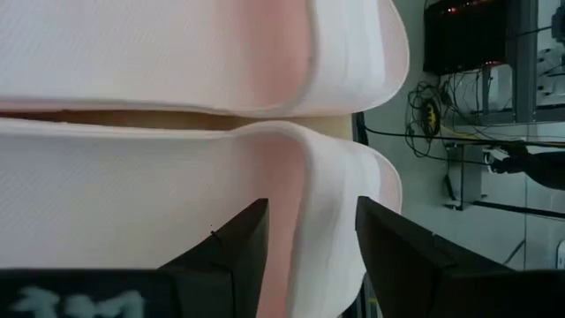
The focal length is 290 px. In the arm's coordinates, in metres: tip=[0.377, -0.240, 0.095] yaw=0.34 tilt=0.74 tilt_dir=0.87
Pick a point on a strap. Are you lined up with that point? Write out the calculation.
Strap: pixel (340, 177)
Going straight down, the gripper lands at: (311, 209)
Error right in the image: about 0.014 m
Error up in the image: about 0.012 m
Image right, in the arm's axes = (cos(yaw), sin(yaw)) = (cos(0.34), sin(0.34)) = (0.943, 0.333)
Image up, in the arm's axes = (-sin(yaw), cos(yaw)) = (-0.333, 0.943)
Move = error right * image right + error up * image up = 0.014 * (0.943, 0.333) + 0.012 * (-0.333, 0.943) = (0.009, 0.016) m
New position = tip + move = (0.377, -0.240) + (0.009, 0.016) = (0.386, -0.224) m
Distance to move = sqrt(0.009^2 + 0.016^2) = 0.018 m
Lined up (within 0.02 m)? 0.018 < 0.02, so yes
